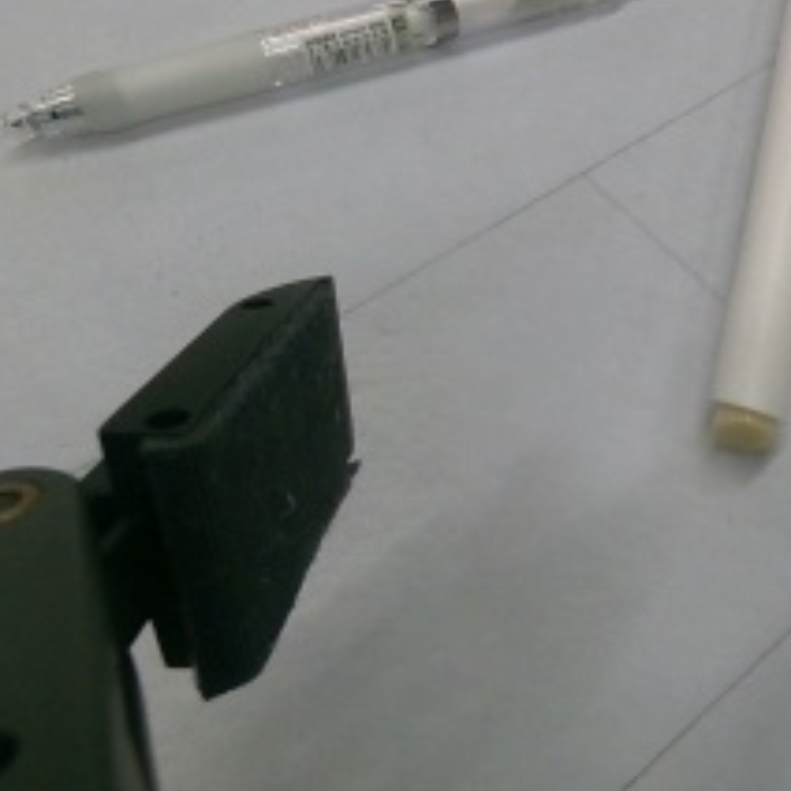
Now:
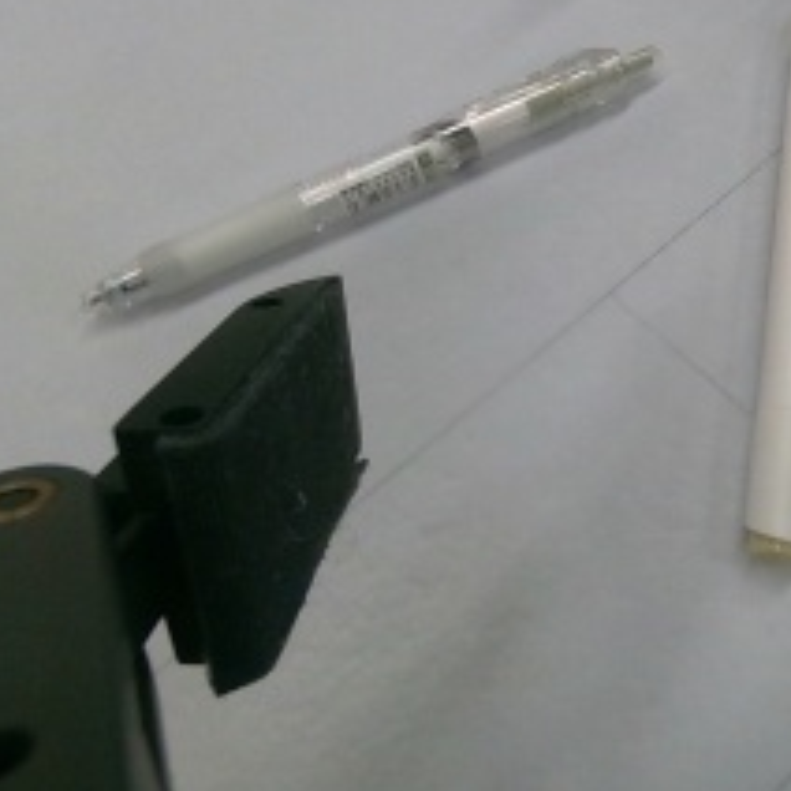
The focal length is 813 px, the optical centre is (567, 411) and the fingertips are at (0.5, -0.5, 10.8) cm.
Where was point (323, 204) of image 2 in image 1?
[286, 56]
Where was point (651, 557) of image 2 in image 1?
[604, 433]
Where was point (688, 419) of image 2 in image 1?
[656, 300]
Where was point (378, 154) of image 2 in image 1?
[350, 12]
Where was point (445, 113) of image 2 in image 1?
out of view
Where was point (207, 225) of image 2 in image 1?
[154, 58]
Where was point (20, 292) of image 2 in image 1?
out of view
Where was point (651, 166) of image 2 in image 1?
[638, 62]
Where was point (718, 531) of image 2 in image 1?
[681, 413]
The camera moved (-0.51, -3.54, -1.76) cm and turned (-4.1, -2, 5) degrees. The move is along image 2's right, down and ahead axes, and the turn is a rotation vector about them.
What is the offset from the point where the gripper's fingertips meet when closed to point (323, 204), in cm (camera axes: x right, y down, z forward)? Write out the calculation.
Same point in image 1: (286, 56)
Lens distortion: small
With the camera's turn undone = (286, 56) rotated by (4.1, 2, -5) degrees = (276, 15)
Shift in y = 15 - 204 = -189 px
Pixels from centre = 15 - 411 = -396 px
Depth = (focal length · move down - pixels from centre · move ahead) / shift = (813 · (-3.54) - (-396) · (-1.76)) / (-189) = (-2878.02 - 696.96) / (-189) = -3574.98 / (-189) = 18.9 cm
Right of the camera = (x - centre x) · depth / focal length = (323 - 567) · 18.9 / 813 = -5.7 cm
Down from the camera = (y - centre y) · depth / focal length = (204 - 411) · 18.9 / 813 = -4.8 cm
From the fingertips = (right, down, depth) - fingertips = (-5.7, -4.8, 18.9) - (0.5, -0.5, 10.8) = (-6.2, -4.3, 8.1) cm
Between the fingers? no
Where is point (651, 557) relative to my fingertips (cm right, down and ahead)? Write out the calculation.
Same point in image 1: (604, 433)
Lens distortion: small
With the camera's turn undone = (604, 433) rotated by (4.1, 2, -5) degrees = (632, 370)
Shift in y = 370 - 557 = -187 px
Pixels from centre = 370 - 411 = -41 px
Depth = (focal length · move down - pixels from centre · move ahead) / shift = (813 · (-3.54) - (-41) · (-1.76)) / (-187) = (-2878.02 - 72.16) / (-187) = -2950.18 / (-187) = 15.8 cm
Right of the camera = (x - centre x) · depth / focal length = (651 - 567) · 15.8 / 813 = 1.6 cm
Down from the camera = (y - centre y) · depth / focal length = (557 - 411) · 15.8 / 813 = 2.8 cm
From the fingertips = (right, down, depth) - fingertips = (1.6, 2.8, 15.8) - (0.5, -0.5, 10.8) = (1.1, 3.3, 5.0) cm
Between the fingers? no
